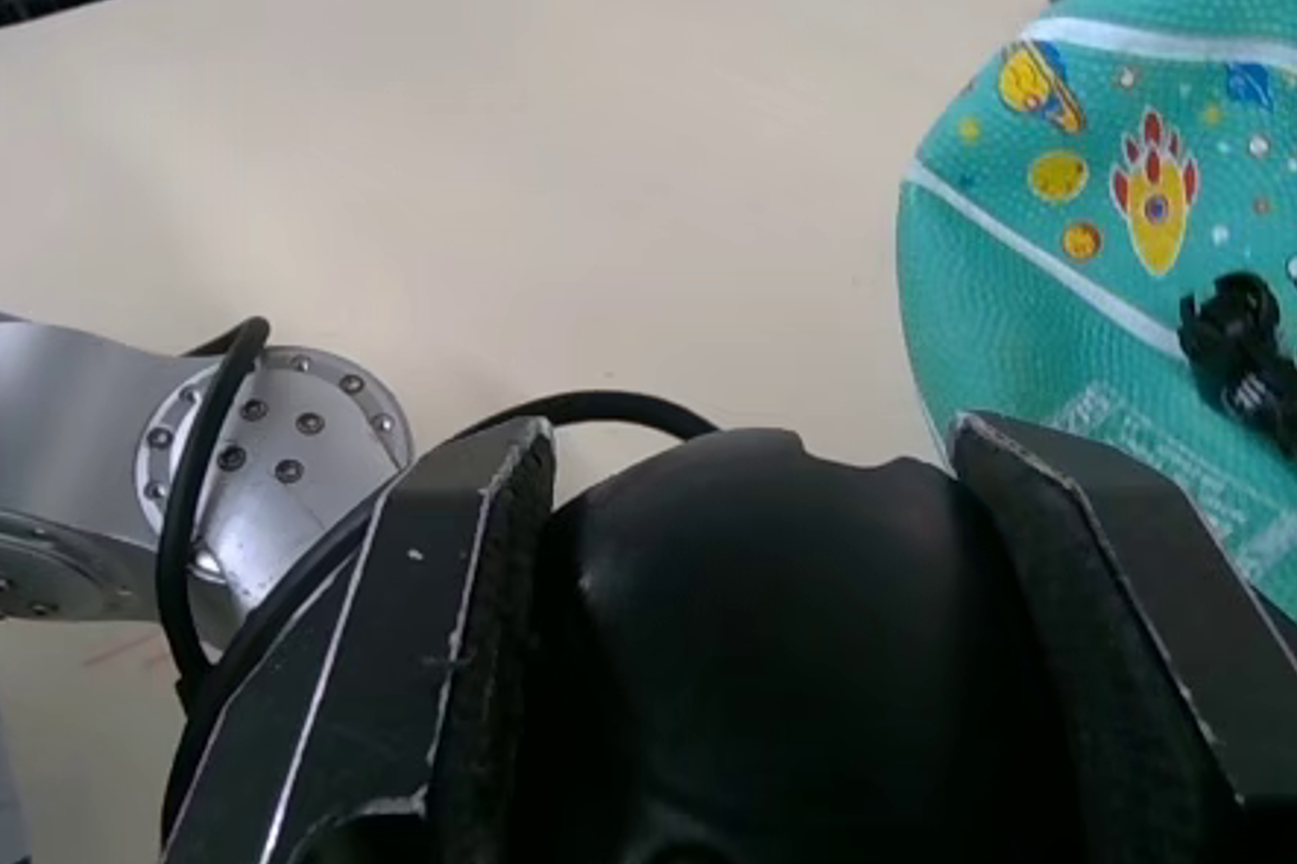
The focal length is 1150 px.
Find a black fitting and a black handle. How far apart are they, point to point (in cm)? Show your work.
Black fitting: pixel (1251, 338), depth: about 20.9 cm
Black handle: pixel (771, 774), depth: about 6.8 cm
Gap in the image plane: about 10.9 cm
Depth gap = 20.9 - 6.8 = 14.1 cm
Distance = sqrt(gap in the image plane^2 + depth gap^2) = sqrt(10.9^2 + 14.1^2) = 17.8 cm
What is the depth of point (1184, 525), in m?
0.07
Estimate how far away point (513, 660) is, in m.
0.08
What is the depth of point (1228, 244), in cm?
22.1
